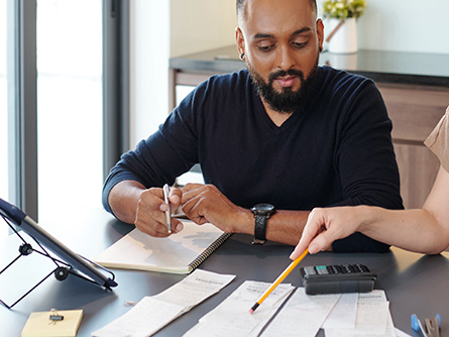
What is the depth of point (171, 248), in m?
1.63
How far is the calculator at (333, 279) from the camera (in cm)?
143.0
